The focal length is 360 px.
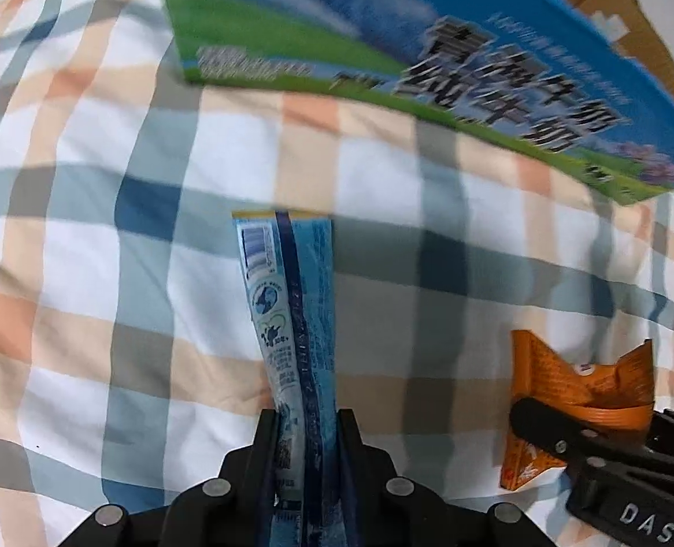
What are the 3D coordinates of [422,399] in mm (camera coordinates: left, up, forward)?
(-45, -63, 169)

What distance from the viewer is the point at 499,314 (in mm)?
186

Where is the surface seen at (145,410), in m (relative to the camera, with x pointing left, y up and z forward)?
(0.087, -0.061, 0.135)

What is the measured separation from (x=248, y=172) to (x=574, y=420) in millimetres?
202

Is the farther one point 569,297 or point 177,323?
point 569,297

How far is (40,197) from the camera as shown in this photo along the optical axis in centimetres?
13.6

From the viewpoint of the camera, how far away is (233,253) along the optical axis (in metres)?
0.157

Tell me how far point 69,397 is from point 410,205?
0.645 ft

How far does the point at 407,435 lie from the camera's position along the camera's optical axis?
0.164m

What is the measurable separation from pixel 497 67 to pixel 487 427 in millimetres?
189

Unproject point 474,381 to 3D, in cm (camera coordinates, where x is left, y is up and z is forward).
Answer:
(-7.6, -5.7, 17.7)

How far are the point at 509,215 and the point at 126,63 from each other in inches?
9.82

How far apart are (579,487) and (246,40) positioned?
0.803 ft

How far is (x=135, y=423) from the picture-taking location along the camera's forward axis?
0.132 meters

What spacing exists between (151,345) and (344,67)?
0.162m

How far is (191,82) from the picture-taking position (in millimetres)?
164

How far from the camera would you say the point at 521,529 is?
0.052m

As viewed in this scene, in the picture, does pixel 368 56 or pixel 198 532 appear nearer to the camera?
pixel 198 532

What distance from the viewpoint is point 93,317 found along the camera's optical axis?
135 millimetres

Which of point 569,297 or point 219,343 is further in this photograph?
point 569,297

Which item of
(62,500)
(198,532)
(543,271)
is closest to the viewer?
(198,532)

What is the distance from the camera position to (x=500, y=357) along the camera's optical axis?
0.601 feet

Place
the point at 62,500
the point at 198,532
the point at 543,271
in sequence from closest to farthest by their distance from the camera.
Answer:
the point at 198,532, the point at 62,500, the point at 543,271
